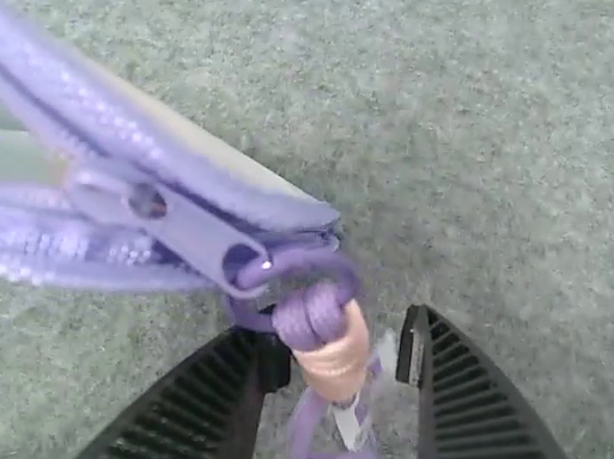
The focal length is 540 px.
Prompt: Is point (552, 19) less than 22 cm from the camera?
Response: no

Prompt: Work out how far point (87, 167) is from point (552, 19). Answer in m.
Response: 0.303

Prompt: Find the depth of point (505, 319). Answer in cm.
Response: 24.3

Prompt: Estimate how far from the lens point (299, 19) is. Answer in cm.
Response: 32.2

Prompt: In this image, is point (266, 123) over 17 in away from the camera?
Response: no

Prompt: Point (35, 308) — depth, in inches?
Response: 10.4

